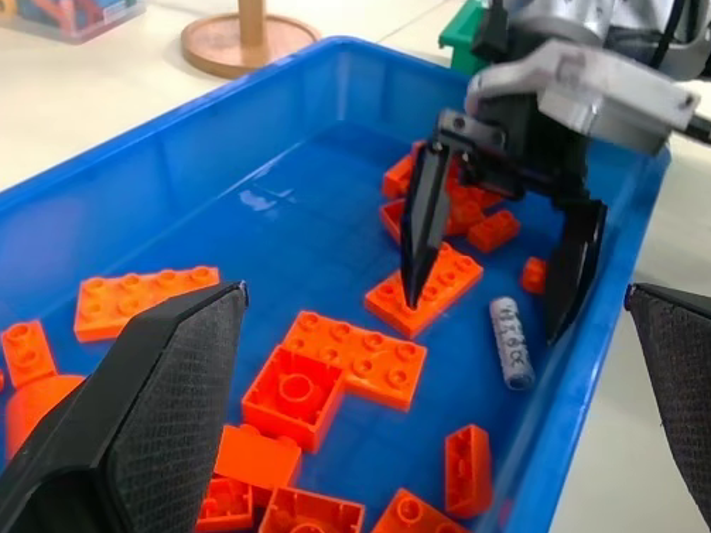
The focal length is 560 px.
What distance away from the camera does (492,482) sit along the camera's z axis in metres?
0.207

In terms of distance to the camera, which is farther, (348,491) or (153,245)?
(153,245)

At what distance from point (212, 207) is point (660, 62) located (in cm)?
24.4

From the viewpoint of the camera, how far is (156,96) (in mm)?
436

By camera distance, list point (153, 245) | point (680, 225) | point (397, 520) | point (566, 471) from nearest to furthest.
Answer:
1. point (566, 471)
2. point (397, 520)
3. point (153, 245)
4. point (680, 225)

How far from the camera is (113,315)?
0.827ft

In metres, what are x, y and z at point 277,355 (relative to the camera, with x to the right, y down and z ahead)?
(-0.031, 0.036, 0.230)

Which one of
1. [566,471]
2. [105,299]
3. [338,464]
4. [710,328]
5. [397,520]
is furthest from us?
[105,299]

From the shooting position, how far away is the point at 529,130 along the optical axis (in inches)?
9.59

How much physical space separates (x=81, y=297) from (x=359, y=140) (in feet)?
0.688

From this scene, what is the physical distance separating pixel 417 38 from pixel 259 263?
0.389m

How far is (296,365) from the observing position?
0.751 feet

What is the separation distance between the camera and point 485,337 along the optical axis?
264mm

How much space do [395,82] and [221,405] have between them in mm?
325

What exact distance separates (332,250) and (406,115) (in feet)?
0.437

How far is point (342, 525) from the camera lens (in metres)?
0.185

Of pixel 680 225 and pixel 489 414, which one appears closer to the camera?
pixel 489 414

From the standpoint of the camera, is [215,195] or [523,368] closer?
[523,368]

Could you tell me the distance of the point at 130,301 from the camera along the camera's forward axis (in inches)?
10.09

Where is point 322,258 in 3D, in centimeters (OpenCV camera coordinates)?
(-1.7, -0.4, 29.9)

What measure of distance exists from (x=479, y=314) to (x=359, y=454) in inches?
3.76

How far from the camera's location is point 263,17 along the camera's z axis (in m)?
0.485

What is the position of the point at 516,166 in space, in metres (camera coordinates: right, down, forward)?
(0.075, -0.046, 0.253)
